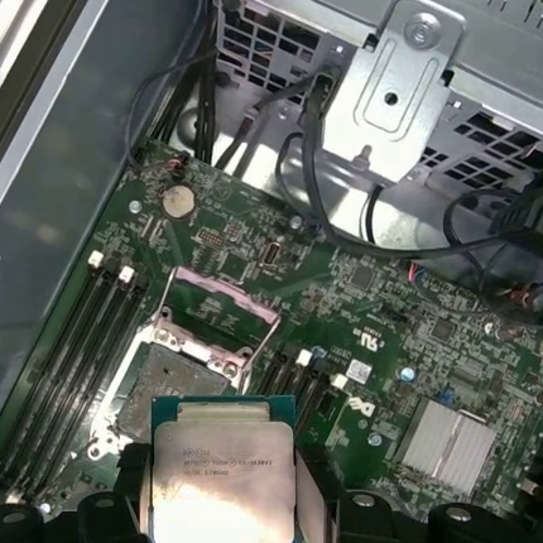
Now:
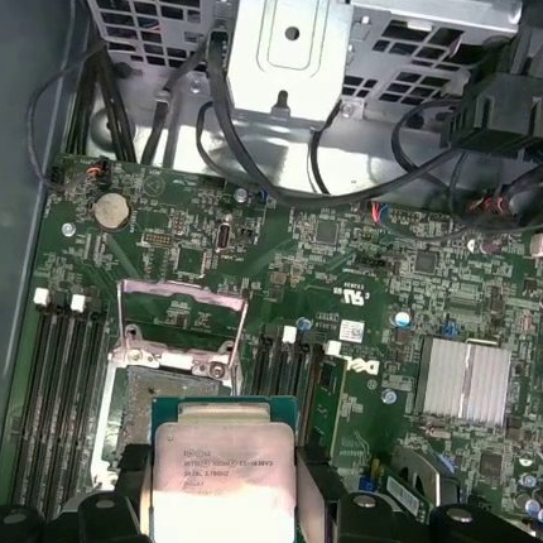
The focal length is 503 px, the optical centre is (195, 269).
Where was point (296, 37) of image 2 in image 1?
[393, 102]
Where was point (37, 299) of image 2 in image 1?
[91, 260]
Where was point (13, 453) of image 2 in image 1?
[28, 389]
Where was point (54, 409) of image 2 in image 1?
[76, 361]
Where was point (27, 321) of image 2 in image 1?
[74, 276]
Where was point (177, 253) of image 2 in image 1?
[224, 256]
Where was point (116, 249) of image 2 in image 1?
[172, 236]
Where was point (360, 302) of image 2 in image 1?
[374, 348]
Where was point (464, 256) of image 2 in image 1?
[478, 336]
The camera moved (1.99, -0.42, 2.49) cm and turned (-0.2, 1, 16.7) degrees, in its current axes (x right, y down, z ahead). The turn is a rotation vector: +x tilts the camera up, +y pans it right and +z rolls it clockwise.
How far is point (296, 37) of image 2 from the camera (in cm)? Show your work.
In image 1: (393, 102)
Lens distortion: small
Without the rotation = (393, 102) rotated by (0.2, -1, -16.7) degrees = (327, 53)
Disparity in x = 327 - 296 = 31 px
Pixels from centre = 327 - 195 = 132 px
Depth = (focal length × move right - pixels from centre × move ahead) / disparity = (503 × 1.99 - 132 × 2.49) / 31 = (1000.97 - 328.68) / 31 = 672.29 / 31 = 21.7 cm
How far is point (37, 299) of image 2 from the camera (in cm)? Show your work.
In image 1: (91, 260)
Lens distortion: small
Without the rotation = (91, 260) rotated by (0.2, -1, -16.7) degrees = (83, 290)
Disparity in x = 83 - 37 = 46 px
Pixels from centre = 83 - 195 = -112 px
Depth = (focal length × move right - pixels from centre × move ahead) / disparity = (503 × 1.99 - (-112) × 2.49) / 46 = (1000.97 - (-278.88)) / 46 = 1279.85 / 46 = 27.8 cm
